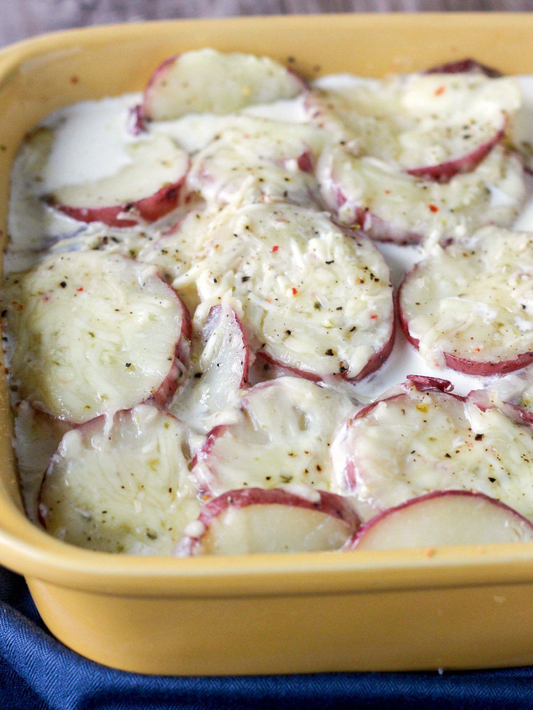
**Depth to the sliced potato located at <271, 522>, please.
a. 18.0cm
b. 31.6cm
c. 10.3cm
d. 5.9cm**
b.

